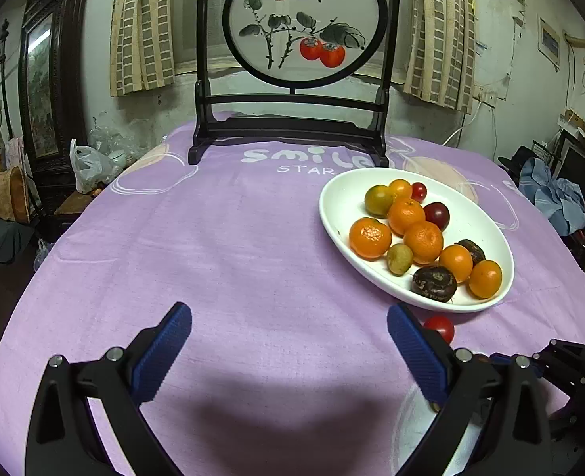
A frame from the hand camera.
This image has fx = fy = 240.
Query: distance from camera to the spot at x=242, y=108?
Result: 94.8cm from the camera.
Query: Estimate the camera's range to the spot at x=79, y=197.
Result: 77.8cm from the camera.
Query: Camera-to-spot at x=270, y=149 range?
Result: Somewhere near 42.8cm.
